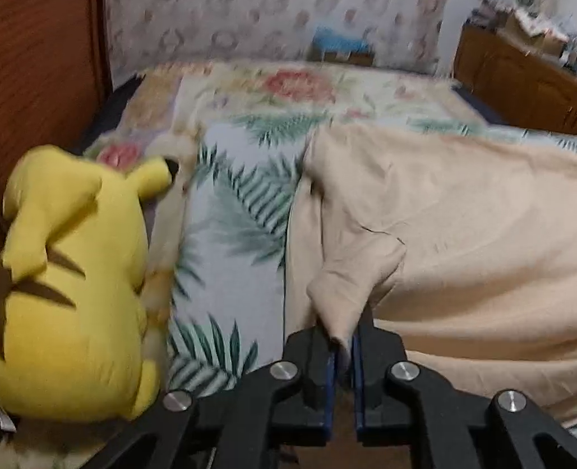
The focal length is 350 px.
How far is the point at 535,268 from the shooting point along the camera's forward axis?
0.637 ft

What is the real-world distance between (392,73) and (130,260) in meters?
1.381

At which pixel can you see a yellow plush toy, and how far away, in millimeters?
(68, 277), 336 millimeters

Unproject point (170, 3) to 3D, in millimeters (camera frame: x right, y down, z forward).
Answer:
(-733, -1277, 1563)

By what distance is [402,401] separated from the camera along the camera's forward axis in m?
0.073

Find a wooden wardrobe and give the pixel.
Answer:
[13, 36]

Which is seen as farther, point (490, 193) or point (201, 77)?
point (201, 77)

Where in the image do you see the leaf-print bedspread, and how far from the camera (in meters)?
[237,199], 0.288 meters

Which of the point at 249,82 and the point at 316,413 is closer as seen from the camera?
the point at 316,413

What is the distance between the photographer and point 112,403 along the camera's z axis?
315 mm

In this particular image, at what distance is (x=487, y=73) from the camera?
1.689 meters

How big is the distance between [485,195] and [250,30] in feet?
6.293

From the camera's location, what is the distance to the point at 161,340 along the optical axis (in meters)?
0.433

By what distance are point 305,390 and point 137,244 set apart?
0.463m

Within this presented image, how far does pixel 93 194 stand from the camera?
39.4 centimetres

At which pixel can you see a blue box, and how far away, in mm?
(340,45), 1748 mm

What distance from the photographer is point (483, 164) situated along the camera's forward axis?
32.3 cm

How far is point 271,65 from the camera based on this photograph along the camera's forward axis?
51.66 inches

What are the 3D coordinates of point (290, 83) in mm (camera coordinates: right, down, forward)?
(-5, -551, 1183)

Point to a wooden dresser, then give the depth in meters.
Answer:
[573,109], 1.101 meters

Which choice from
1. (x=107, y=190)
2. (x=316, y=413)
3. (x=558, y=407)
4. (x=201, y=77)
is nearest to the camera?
(x=316, y=413)

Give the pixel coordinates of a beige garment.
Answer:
(506, 233)

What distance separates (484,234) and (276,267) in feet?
0.513
